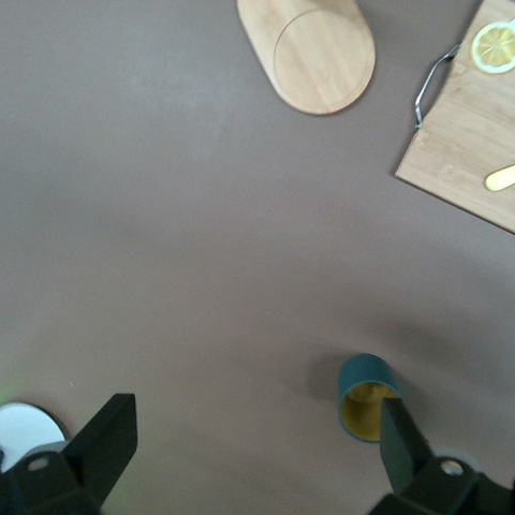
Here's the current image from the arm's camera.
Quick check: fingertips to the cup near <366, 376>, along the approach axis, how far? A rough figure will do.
The cup near <366, 376> is 36 centimetres ahead.
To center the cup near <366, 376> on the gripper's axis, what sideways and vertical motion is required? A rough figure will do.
The gripper should go 11 centimetres right and 11 centimetres down.
